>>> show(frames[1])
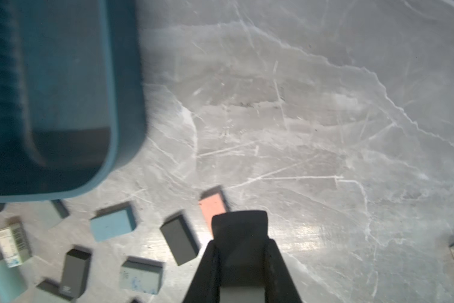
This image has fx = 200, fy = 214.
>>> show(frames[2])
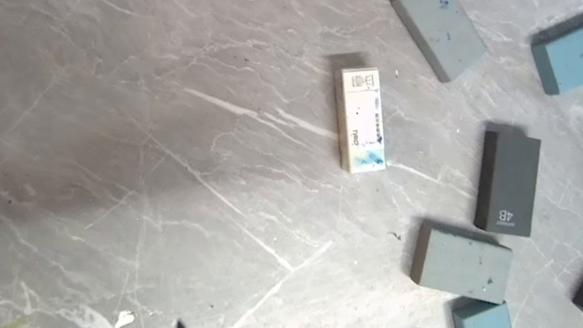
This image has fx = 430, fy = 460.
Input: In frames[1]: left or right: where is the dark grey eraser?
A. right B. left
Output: B.
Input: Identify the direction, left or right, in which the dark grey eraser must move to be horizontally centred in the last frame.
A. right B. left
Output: B.
